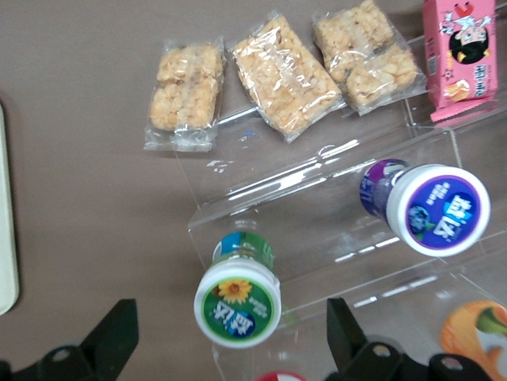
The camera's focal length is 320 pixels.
[request] How big a vertical shift, in the end effector's frame, aims the gripper at the purple-bodied bottle at column 428, row 206 in millimeters?
[reply] 39 mm up
[request] Determine whether the gripper is lined up with the green gum at column 237, row 301 to a tolerance of 40 mm. Reply YES or NO.
[reply] YES
[request] Tell me which way, left or right, the TCP should go for the purple-bodied bottle at column 428, row 206.
[reply] Right
[request] Forward distance along the gripper's pointing direction, fingertips to the purple-bodied bottle at column 428, row 206 in millimeters?
[reply] About 39 mm
